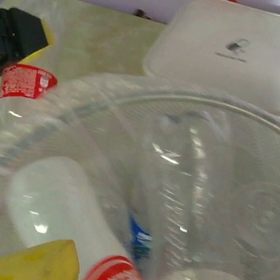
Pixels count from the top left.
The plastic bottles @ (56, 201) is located 0.13 m from the end effector's fingertips.
